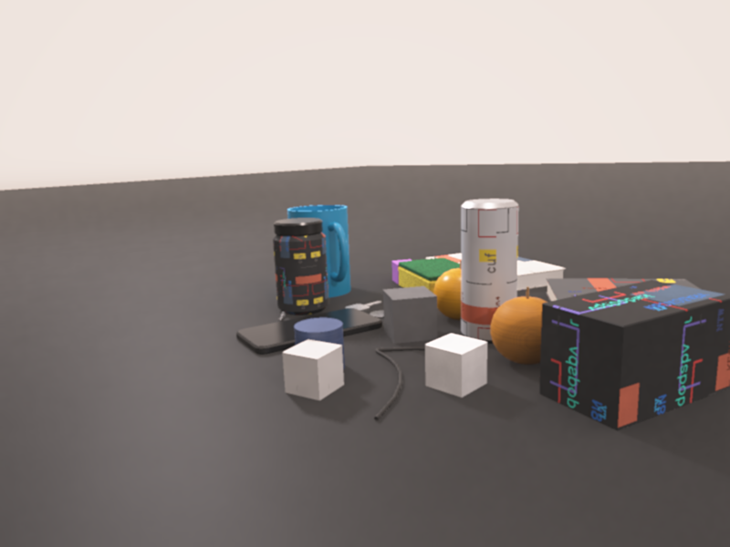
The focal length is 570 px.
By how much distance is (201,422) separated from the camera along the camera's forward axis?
0.41m

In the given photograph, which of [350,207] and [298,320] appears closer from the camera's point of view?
[298,320]

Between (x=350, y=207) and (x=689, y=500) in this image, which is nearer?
(x=689, y=500)

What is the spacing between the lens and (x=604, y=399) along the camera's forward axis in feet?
1.25

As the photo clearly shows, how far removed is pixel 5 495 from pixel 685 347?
1.439 feet

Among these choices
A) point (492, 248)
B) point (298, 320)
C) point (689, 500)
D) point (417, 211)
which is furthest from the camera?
point (417, 211)

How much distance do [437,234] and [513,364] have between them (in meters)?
0.77

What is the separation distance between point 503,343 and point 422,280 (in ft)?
0.78

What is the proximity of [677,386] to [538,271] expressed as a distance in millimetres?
368

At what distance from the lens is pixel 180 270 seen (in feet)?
3.16

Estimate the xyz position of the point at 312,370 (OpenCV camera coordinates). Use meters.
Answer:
(-0.040, 0.074, 0.436)

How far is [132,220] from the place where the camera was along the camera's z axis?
177.8cm

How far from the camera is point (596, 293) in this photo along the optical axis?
43.9 cm

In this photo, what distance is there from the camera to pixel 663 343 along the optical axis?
0.38 meters

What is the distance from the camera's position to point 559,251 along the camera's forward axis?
1.00 metres

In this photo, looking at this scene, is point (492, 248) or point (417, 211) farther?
point (417, 211)

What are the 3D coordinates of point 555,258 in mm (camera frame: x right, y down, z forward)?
(312, -25, 940)

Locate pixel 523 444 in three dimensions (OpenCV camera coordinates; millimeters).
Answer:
(100, 108, 363)

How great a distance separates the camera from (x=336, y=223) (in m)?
0.71

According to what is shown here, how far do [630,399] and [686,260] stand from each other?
2.017ft

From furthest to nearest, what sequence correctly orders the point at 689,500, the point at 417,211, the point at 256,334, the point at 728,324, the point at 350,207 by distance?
the point at 350,207 → the point at 417,211 → the point at 256,334 → the point at 728,324 → the point at 689,500

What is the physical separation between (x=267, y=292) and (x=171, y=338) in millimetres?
203

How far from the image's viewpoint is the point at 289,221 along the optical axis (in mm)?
660
